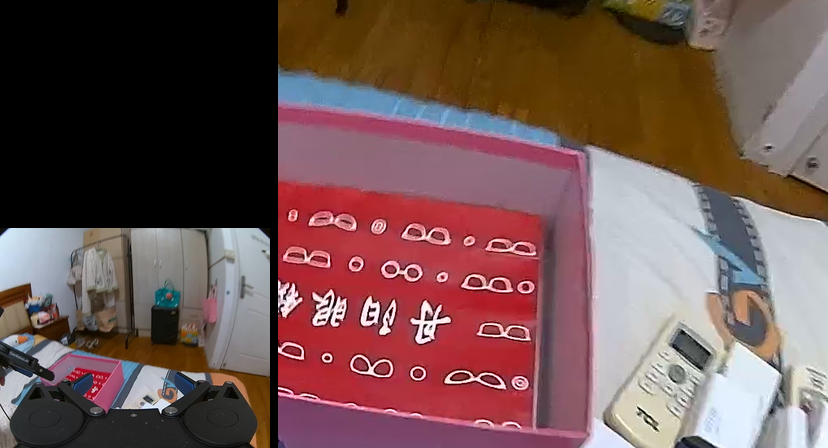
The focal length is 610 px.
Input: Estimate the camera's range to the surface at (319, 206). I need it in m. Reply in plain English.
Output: About 0.418 m.
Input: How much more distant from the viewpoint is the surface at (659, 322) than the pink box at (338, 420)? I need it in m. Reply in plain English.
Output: The surface at (659, 322) is 0.210 m farther back.
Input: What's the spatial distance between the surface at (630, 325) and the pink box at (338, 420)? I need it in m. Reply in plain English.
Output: roughly 0.257 m
